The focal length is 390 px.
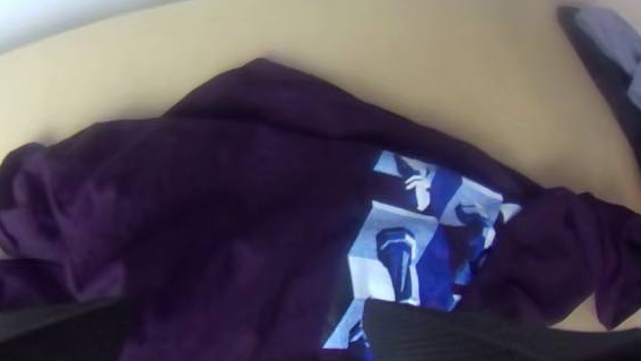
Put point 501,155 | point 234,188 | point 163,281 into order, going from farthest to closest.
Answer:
point 501,155, point 234,188, point 163,281

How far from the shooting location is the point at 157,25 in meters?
0.35

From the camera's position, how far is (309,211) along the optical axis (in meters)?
0.28

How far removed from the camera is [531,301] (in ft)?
0.90

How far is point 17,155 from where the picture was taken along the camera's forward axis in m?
0.25

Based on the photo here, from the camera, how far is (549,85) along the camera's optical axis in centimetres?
43.6

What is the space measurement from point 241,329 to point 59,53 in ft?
1.06

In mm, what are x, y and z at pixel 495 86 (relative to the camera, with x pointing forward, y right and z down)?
(406, 203, -107)

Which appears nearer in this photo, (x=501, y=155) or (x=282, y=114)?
(x=282, y=114)

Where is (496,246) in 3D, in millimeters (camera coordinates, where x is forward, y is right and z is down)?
(287, 143, 49)

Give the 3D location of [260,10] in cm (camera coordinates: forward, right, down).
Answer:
(38.0, -5.6, -17.9)

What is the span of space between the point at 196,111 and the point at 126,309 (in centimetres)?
22.7

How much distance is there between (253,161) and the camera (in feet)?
0.92

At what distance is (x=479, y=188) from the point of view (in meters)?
0.31

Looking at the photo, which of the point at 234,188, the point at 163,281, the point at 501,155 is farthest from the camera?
the point at 501,155

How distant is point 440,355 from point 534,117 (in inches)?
16.32

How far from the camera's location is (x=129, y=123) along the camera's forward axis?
27.2 cm

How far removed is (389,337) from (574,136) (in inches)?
17.68

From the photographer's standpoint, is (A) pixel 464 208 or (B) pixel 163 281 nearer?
(B) pixel 163 281

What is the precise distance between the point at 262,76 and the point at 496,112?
0.25 metres

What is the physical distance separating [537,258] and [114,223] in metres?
0.33

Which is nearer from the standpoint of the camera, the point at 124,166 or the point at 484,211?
the point at 124,166

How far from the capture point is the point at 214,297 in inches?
9.16
